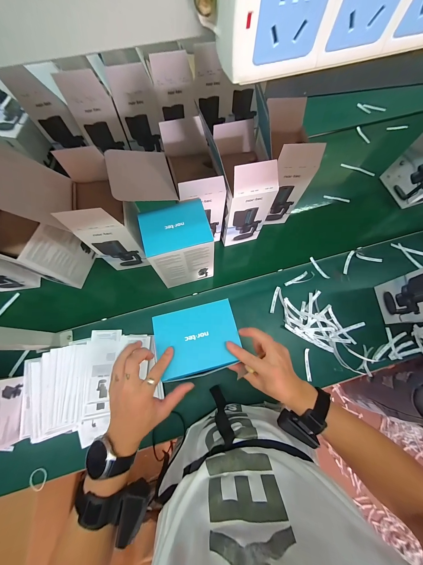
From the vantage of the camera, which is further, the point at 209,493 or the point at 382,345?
the point at 382,345

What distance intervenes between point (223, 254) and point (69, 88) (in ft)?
1.964

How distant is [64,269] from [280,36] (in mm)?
640

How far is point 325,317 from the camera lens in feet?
2.043

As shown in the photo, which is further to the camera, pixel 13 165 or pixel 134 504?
pixel 13 165

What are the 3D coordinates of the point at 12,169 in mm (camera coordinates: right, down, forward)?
(-377, -214, 397)

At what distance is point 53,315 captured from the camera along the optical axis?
29.74 inches

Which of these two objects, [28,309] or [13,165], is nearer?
[13,165]

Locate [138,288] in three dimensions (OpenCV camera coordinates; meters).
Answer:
(-0.344, 0.028, 0.993)

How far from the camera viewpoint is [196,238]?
0.455 metres

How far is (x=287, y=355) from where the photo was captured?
0.381 m

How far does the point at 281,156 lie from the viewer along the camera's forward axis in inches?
18.33

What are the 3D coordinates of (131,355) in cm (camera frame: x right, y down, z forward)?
(-12.4, 11.4, 32.5)

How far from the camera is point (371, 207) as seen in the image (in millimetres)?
797

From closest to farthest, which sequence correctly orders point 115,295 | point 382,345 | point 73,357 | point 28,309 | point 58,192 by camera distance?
1. point 58,192
2. point 73,357
3. point 382,345
4. point 28,309
5. point 115,295

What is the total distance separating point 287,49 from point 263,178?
37.8 centimetres

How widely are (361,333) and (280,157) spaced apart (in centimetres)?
53.2

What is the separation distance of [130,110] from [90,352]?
2.247 ft

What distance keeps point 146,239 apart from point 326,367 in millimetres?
581

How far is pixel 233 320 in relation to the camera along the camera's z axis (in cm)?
38.5

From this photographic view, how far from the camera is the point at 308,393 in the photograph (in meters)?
0.365

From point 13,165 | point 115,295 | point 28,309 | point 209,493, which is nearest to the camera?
point 209,493

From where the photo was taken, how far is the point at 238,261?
2.764 feet
